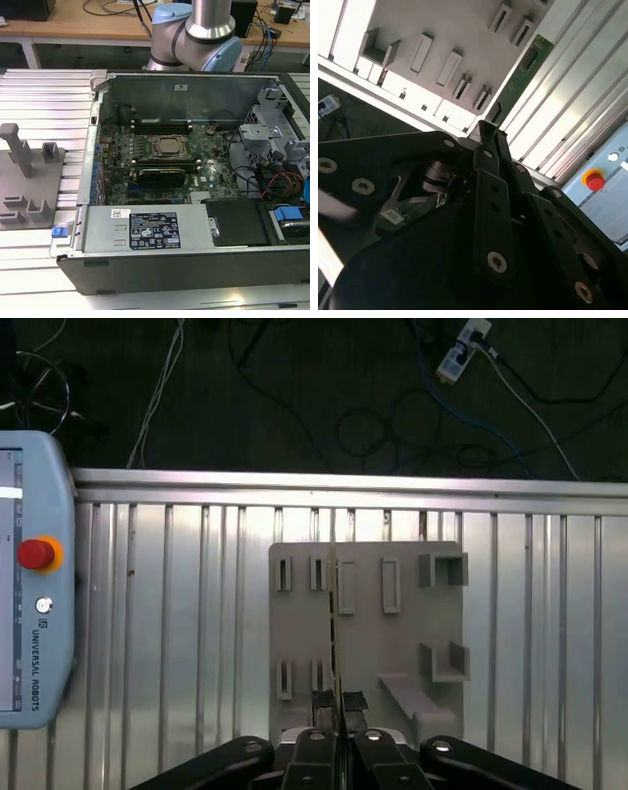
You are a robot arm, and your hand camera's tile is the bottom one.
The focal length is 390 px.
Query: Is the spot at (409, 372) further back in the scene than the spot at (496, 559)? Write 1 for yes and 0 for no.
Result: 1
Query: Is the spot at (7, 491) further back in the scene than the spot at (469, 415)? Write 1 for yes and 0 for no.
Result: 0
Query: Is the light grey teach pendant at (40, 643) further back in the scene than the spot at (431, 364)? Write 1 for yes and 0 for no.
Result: 0
